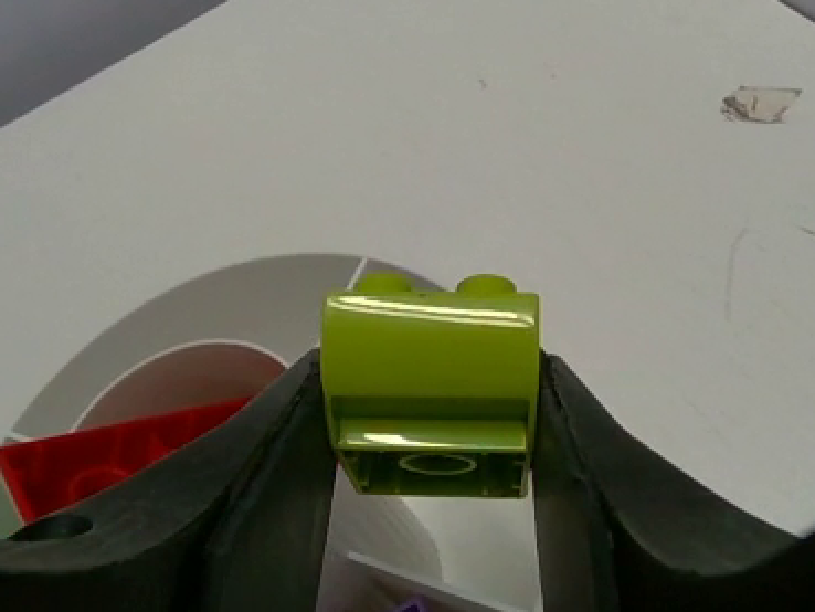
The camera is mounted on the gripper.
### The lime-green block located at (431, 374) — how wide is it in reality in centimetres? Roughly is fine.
3 cm

